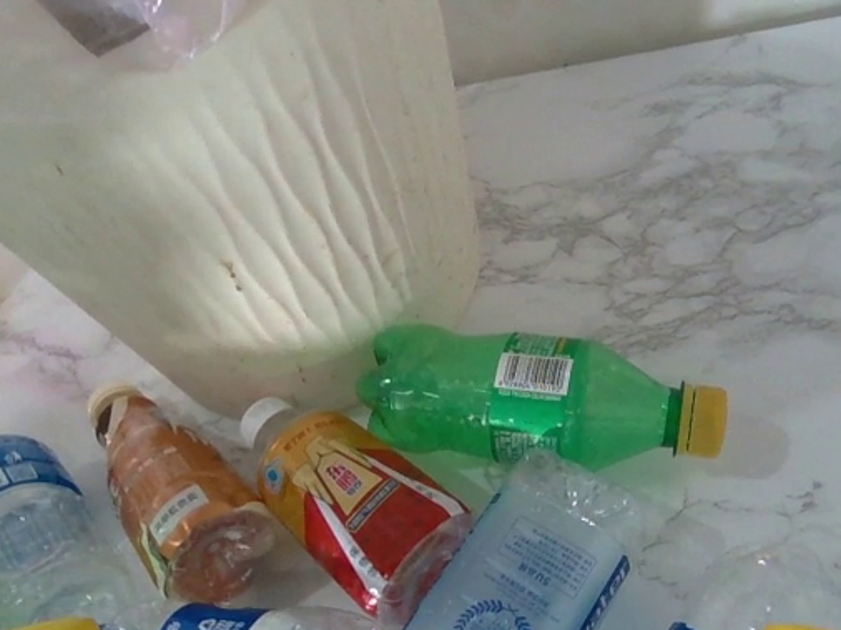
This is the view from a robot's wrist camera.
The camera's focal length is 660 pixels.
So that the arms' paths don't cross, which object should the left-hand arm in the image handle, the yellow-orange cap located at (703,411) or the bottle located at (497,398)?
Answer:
the bottle
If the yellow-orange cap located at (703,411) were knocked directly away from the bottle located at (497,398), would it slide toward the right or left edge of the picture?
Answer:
right
